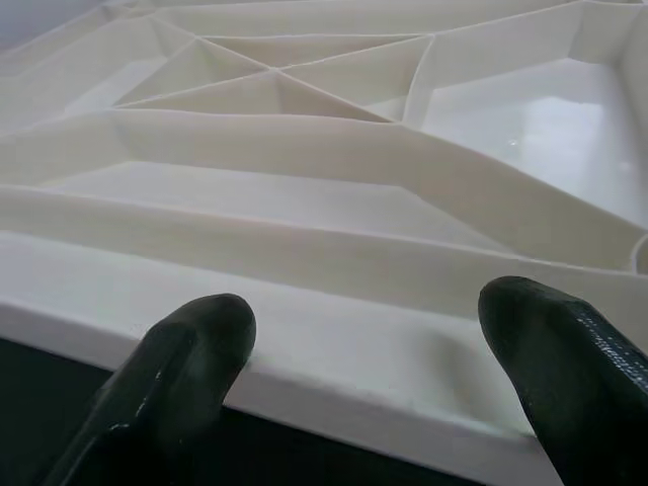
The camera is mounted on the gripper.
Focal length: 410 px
### How far does pixel column 134, row 39 lie from the point of view of this shot?
About 0.292 m.

### How far does pixel column 99, row 249 lie from the point of view of this shot?
About 0.168 m.

### How far does pixel column 422, row 43 lie from the point of view of this shot?
About 0.204 m.

### How far does pixel column 543, row 330 lie from the point of view of this shot?
About 0.076 m.

### How far does pixel column 341, row 123 lie from the point of view of this shot?
About 0.167 m.

### How far does pixel column 142, row 367 lie from the point of view of this shot?
About 0.065 m.

### Camera-to-pixel column 233, row 266 range?
About 0.149 m.

